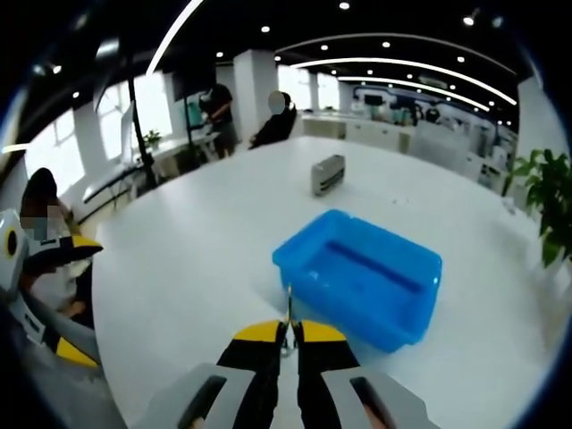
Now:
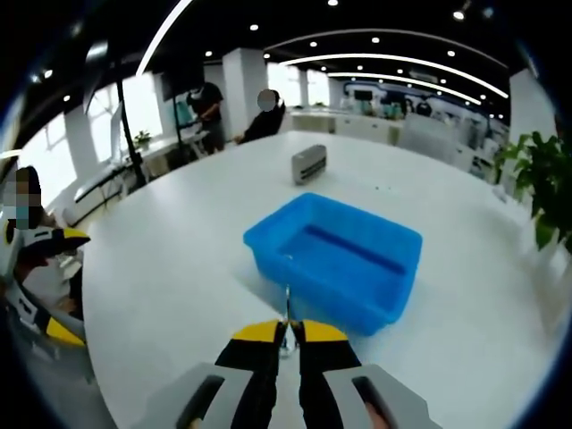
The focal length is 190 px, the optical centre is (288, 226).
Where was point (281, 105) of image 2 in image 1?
[293, 108]
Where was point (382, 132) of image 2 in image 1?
[392, 139]
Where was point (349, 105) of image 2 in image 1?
[359, 109]
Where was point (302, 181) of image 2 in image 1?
[321, 193]
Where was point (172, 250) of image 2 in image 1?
[190, 262]
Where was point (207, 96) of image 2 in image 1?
[217, 97]
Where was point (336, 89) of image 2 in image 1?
[346, 93]
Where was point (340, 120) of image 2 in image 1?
[351, 125]
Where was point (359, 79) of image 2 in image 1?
[369, 83]
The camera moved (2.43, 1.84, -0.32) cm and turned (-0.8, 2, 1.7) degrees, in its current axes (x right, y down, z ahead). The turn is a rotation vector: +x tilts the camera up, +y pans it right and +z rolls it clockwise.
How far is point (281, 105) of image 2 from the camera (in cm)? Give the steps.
Match in image 1: (293, 108)
Lens distortion: too large to triangulate
Depth by eye ≈ 164.2 cm
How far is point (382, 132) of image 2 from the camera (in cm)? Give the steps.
Match in image 1: (392, 139)
Lens distortion: too large to triangulate
Depth by eye ≈ 196.3 cm
